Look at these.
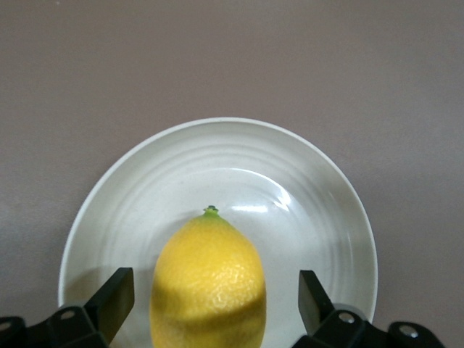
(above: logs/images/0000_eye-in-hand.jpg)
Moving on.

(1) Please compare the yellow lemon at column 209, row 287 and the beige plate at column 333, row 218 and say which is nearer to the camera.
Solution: The yellow lemon is nearer the lens.
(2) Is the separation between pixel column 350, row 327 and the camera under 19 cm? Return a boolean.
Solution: True
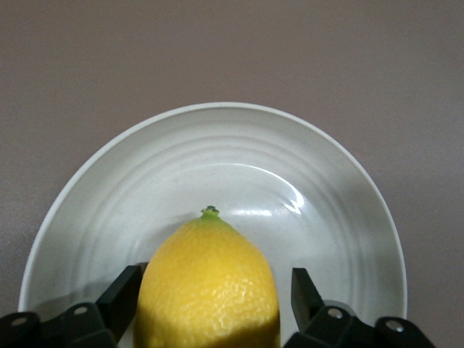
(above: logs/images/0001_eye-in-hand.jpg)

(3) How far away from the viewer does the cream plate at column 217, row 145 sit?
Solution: I'd say 16.1 cm.
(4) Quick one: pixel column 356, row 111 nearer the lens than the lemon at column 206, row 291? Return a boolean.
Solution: False
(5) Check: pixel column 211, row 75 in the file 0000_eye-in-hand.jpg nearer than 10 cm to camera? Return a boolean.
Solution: False
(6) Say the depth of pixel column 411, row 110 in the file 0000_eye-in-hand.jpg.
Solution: I'd say 24.7 cm.
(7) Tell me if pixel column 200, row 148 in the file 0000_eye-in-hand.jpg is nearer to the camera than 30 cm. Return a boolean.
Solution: True
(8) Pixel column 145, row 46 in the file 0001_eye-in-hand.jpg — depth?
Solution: 17.4 cm or so.
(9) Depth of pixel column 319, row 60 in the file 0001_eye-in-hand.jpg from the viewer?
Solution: That's 20.2 cm.
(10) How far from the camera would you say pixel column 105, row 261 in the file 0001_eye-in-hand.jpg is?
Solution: Looks like 14.2 cm.
